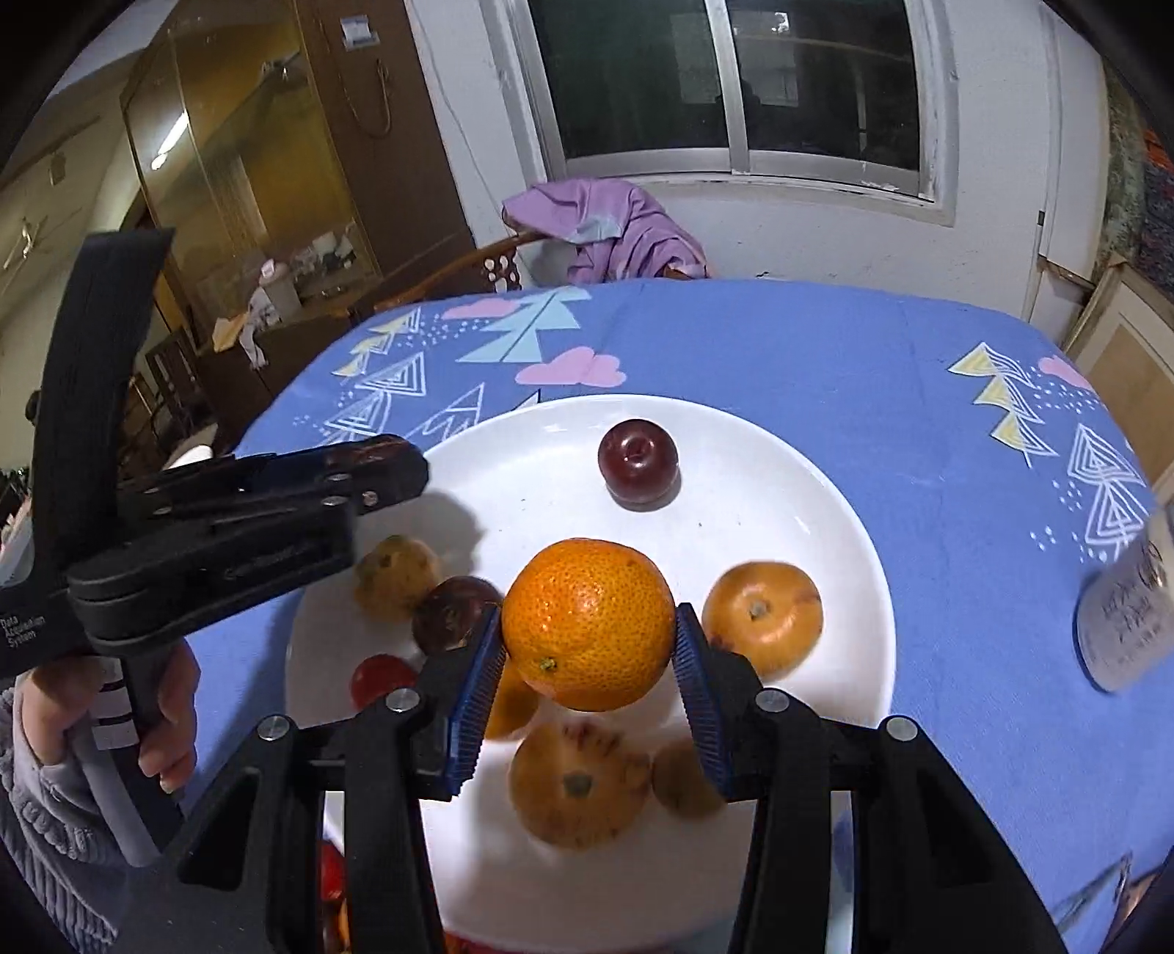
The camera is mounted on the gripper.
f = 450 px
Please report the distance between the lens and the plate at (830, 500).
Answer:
17.4 cm
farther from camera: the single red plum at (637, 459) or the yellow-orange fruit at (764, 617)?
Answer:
the single red plum
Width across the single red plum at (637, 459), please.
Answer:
3.6 cm
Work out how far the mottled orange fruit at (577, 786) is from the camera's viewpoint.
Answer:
11.6 cm
